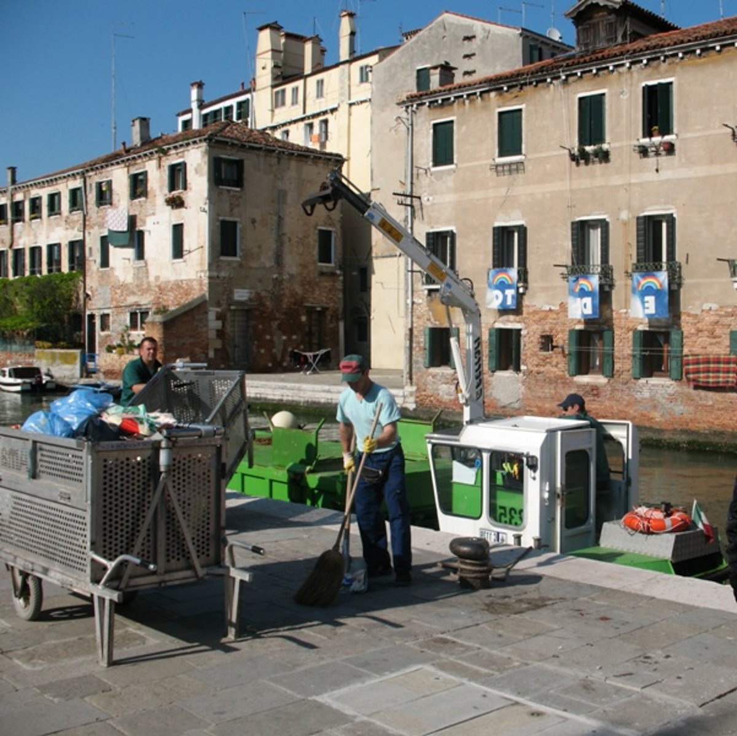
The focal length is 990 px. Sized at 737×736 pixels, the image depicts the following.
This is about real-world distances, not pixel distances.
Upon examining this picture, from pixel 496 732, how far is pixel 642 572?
345cm

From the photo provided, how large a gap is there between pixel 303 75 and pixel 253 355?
53.9 ft

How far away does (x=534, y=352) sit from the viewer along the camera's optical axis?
27.6 meters

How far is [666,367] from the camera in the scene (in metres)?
25.2

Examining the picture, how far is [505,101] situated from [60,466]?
2440 cm

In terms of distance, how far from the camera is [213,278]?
125 ft

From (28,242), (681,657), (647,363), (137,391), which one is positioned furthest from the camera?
(28,242)

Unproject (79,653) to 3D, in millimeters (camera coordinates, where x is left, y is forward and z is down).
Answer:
(1665, 5695, 1644)

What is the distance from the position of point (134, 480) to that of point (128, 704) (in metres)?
1.28

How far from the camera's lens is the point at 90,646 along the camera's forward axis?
5.83 metres

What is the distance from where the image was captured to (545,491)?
9367 millimetres

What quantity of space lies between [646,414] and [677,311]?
2.75 metres

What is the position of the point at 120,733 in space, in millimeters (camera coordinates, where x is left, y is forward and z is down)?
(1140, 4535, 1675)

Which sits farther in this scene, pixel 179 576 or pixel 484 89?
pixel 484 89

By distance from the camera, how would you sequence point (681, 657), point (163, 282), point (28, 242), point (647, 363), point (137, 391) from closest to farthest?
point (681, 657), point (137, 391), point (647, 363), point (163, 282), point (28, 242)

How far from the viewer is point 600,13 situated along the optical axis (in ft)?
91.8

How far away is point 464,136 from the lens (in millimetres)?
29188

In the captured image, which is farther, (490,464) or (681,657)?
(490,464)

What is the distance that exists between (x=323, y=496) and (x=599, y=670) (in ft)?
22.3

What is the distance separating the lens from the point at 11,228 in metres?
51.2

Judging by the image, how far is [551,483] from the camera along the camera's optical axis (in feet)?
31.0

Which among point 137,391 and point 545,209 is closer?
point 137,391

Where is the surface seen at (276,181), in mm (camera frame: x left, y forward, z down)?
(3710, 39938, -7532)
